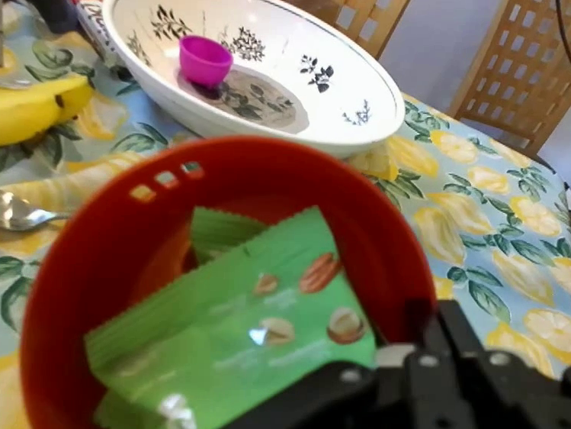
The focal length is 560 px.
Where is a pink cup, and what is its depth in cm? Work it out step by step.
Pixel: (206, 60)
Endpoints: (180, 50), (226, 73)
Span in pixels = √((226 - 180)² + (73 - 50)²) = 51 px
Physical span ≈ 5.2 cm
Depth = focal length · physical span / span in pixels = 560 · 5.2 / 51 = 57.1 cm
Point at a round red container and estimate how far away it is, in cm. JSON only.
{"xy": [65, 318], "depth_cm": 15.8}
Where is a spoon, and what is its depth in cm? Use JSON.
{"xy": [0, 208], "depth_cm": 38.4}
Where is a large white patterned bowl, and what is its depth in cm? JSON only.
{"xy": [332, 72], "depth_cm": 71.9}
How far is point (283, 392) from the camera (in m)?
0.114
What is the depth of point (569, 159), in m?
2.022
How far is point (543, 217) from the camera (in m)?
0.747
